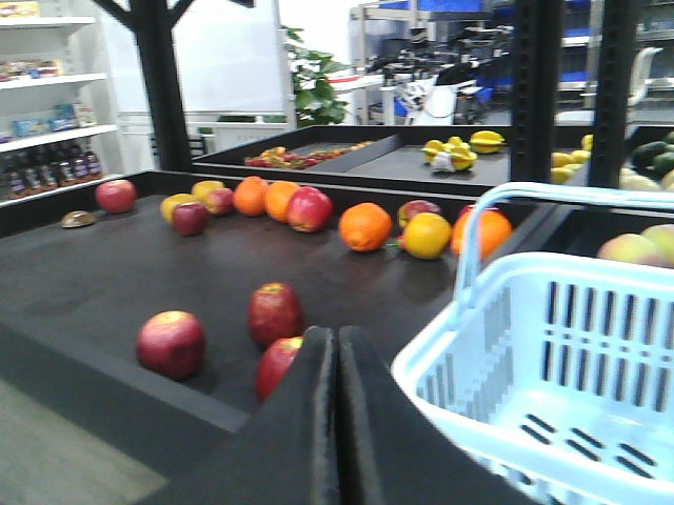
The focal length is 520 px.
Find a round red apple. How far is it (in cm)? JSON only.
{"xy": [116, 195], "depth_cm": 134.8}
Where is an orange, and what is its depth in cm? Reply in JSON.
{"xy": [365, 225], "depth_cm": 94.0}
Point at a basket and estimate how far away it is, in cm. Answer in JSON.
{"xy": [543, 370], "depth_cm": 53.3}
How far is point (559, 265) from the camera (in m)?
0.499
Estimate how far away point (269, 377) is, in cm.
51.4
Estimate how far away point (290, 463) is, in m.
0.067
